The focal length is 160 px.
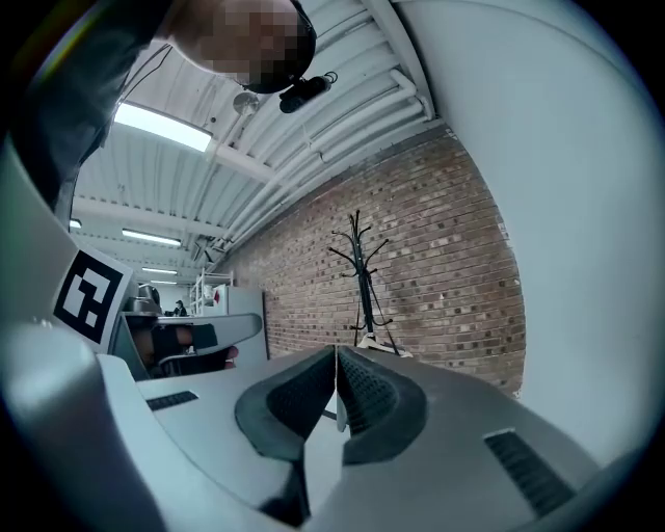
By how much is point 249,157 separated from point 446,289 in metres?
2.305

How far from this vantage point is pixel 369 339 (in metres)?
0.850

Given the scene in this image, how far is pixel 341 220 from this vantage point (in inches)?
57.25

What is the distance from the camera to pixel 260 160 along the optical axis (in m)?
1.564

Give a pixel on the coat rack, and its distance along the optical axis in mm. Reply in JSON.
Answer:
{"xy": [360, 271], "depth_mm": 922}

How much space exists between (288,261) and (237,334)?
1805 millimetres

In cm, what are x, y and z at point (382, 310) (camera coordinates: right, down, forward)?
(35.2, 32.0, 112.3)

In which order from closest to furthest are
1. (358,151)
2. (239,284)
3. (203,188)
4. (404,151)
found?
(404,151), (358,151), (203,188), (239,284)

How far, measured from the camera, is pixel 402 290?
105.6 cm

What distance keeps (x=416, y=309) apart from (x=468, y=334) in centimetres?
37.8

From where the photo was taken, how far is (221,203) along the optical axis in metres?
2.129

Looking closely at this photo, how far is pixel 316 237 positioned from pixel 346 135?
40.04 inches

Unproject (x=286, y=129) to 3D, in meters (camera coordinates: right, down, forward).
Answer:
(-0.503, -1.404, 1.249)

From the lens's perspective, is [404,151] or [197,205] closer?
[404,151]

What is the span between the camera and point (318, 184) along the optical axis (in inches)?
67.55

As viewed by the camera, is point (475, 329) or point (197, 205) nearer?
point (475, 329)

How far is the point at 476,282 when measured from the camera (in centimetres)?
77.5

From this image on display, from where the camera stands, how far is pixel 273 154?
4.994ft
